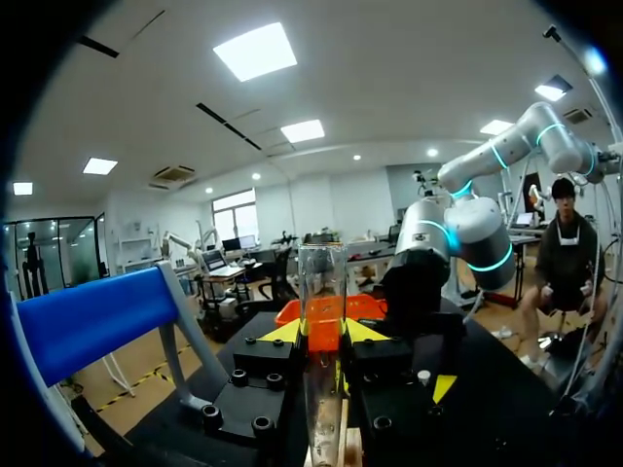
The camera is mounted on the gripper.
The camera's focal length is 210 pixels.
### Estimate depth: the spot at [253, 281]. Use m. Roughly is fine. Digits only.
4.8

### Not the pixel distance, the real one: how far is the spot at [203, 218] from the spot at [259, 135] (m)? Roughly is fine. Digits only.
3.9

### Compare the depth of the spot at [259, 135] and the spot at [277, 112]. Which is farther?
spot at [259, 135]

